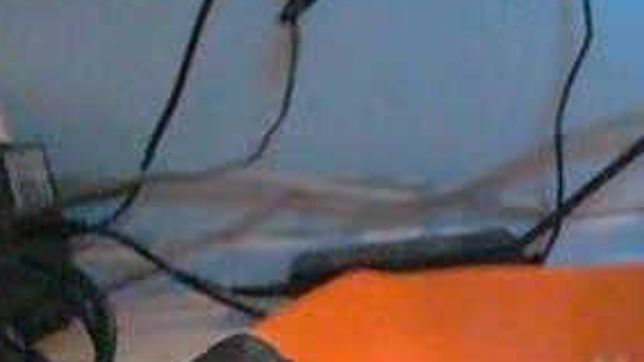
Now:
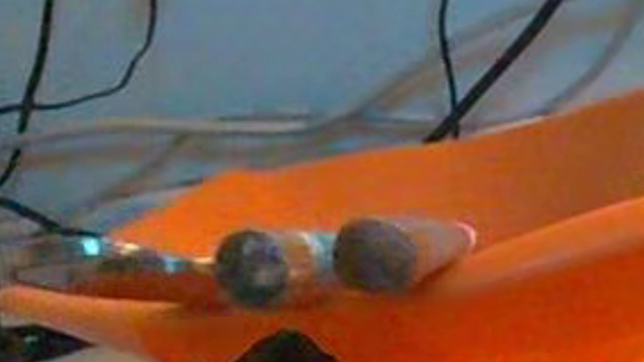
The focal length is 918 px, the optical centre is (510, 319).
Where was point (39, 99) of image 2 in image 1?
[166, 140]
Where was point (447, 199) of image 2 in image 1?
[566, 321]
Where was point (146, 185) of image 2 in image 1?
[254, 234]
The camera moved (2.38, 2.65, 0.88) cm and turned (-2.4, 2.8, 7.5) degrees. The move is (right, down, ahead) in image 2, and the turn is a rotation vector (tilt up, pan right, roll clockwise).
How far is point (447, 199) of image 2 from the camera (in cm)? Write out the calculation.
Same point in image 1: (566, 321)
Lens distortion: small
Corrected for the turn = (566, 321) rotated by (2.4, -2.8, -7.5) degrees = (518, 278)
Disparity in y = 278 - 199 = 79 px
Pixels from centre = 278 - 319 = -41 px
Depth = (focal length * move down - pixels from centre * move ahead) / disparity = (918 * 2.65 - (-41) * 0.88) / 79 = (2432.7 - (-36.08)) / 79 = 2468.78 / 79 = 31.3 cm
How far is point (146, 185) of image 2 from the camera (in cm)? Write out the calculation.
Same point in image 1: (254, 234)
Lens distortion: small
Corrected for the turn = (254, 234) rotated by (2.4, -2.8, -7.5) degrees = (192, 231)
Disparity in x = 192 - 146 = 46 px
Pixels from centre = 192 - 510 = -318 px
Depth = (focal length * move right - pixels from centre * move ahead) / disparity = (918 * 2.38 - (-318) * 0.88) / 46 = (2184.84 - (-279.84)) / 46 = 2464.68 / 46 = 53.6 cm
